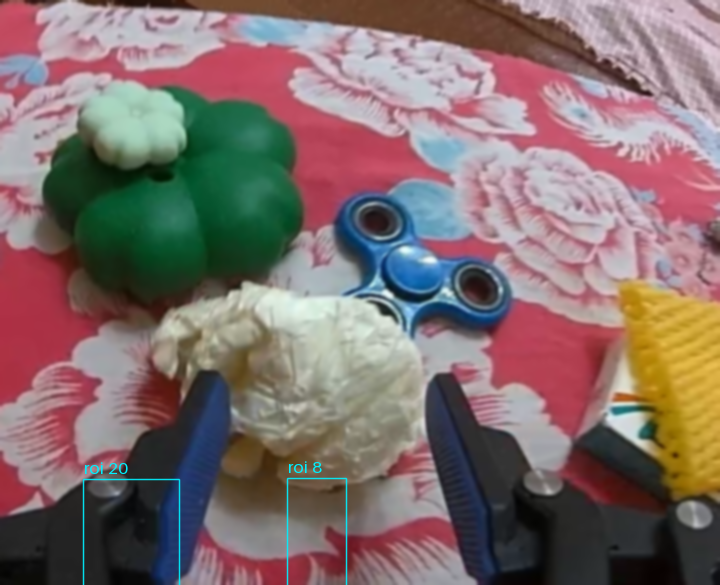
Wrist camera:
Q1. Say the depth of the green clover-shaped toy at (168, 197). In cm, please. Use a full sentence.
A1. Along the camera's viewing axis, the green clover-shaped toy at (168, 197) is 15.4 cm out.

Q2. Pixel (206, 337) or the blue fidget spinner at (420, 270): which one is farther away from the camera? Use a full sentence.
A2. Comparing pixel (206, 337) with the blue fidget spinner at (420, 270), the object at greater depth is the blue fidget spinner at (420, 270).

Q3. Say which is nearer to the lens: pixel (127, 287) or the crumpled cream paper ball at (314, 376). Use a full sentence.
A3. Measured from the camera, the closer of pixel (127, 287) and the crumpled cream paper ball at (314, 376) is the crumpled cream paper ball at (314, 376).

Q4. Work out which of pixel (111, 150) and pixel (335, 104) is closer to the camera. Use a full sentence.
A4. Between pixel (335, 104) and pixel (111, 150), the nearer to the camera turns out to be pixel (111, 150).

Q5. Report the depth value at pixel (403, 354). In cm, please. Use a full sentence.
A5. In camera coordinates, pixel (403, 354) has a depth of 13.3 cm.

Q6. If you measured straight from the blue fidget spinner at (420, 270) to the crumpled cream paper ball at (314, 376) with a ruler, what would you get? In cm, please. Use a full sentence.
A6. The actual distance between the blue fidget spinner at (420, 270) and the crumpled cream paper ball at (314, 376) is close to 7.1 cm.

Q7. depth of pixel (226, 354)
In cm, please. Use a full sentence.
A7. The estimated depth of pixel (226, 354) from the camera is 12.9 cm.

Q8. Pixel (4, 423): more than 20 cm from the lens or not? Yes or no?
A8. no

